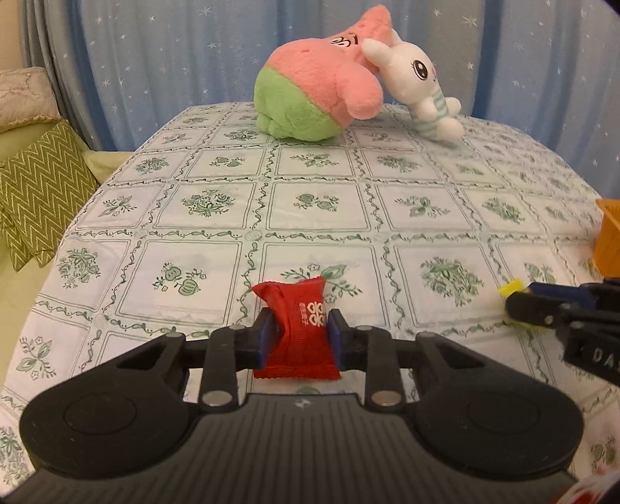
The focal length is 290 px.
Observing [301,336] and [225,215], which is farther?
[225,215]

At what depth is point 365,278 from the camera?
192 mm

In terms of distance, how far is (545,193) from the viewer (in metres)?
0.285

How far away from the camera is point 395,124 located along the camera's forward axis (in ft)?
1.360

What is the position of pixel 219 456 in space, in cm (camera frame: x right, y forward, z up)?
(-1.5, 4.2, -4.0)

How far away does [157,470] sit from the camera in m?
0.035

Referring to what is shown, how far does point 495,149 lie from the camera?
0.378m

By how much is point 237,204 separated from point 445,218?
188 mm

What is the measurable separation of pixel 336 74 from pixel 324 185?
0.425 ft

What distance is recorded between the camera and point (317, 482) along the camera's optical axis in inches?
1.46

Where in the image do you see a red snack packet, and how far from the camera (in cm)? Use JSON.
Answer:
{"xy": [298, 330], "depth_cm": 13.3}

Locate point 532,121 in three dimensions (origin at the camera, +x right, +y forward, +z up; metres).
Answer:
(0.596, 0.520, 0.321)

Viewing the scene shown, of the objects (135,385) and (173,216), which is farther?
(173,216)

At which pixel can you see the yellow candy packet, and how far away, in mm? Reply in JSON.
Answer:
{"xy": [511, 289], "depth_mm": 155}

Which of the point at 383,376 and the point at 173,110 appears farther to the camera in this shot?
the point at 173,110

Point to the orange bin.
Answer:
(608,236)

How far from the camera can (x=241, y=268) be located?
0.648 feet

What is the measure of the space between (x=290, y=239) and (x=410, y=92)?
0.857 ft

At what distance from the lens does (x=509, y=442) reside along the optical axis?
3.6cm

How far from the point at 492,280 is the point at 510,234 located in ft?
0.241
